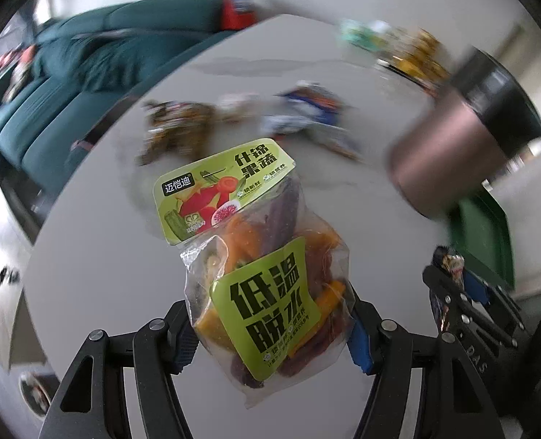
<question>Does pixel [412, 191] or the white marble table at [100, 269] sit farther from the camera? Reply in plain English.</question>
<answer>Of pixel [412, 191] and the white marble table at [100, 269], the more remote from the camera is pixel [412, 191].</answer>
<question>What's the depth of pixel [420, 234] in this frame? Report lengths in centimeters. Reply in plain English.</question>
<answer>From the viewpoint of this photo, pixel [420, 234] is 25.0 centimeters away.</answer>
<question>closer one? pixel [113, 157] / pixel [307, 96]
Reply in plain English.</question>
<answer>Between pixel [113, 157] and pixel [307, 96], the one that comes first in depth is pixel [113, 157].</answer>
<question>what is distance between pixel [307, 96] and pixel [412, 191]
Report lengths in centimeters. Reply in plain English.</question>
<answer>The segment joining pixel [307, 96] and pixel [412, 191] has a length of 19.3 centimeters.</answer>
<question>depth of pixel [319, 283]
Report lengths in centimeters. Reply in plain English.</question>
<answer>Looking through the camera, pixel [319, 283] is about 7.9 centimeters away.</answer>
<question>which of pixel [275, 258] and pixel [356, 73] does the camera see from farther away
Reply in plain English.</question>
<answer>Out of pixel [275, 258] and pixel [356, 73], the one further from the camera is pixel [356, 73].</answer>
